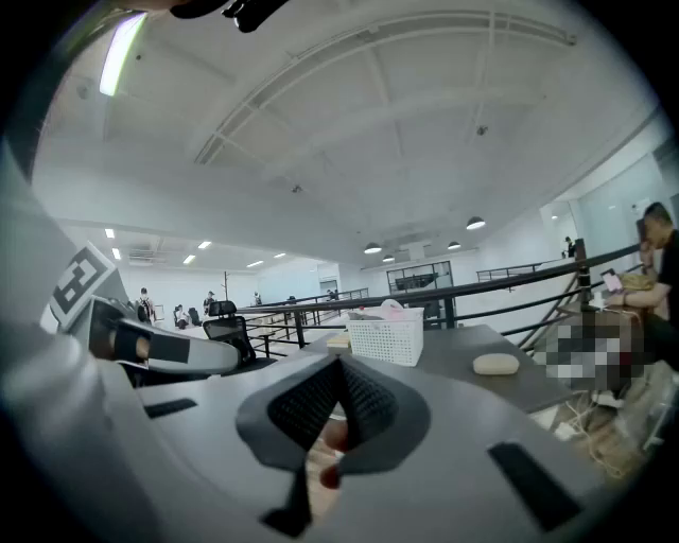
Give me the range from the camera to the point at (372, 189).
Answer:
3.77 metres
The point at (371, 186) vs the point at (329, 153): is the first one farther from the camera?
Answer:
Yes
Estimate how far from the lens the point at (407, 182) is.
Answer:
3.58 metres
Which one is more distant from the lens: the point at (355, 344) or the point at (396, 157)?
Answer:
The point at (396, 157)
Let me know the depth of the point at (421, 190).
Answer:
3.80 metres
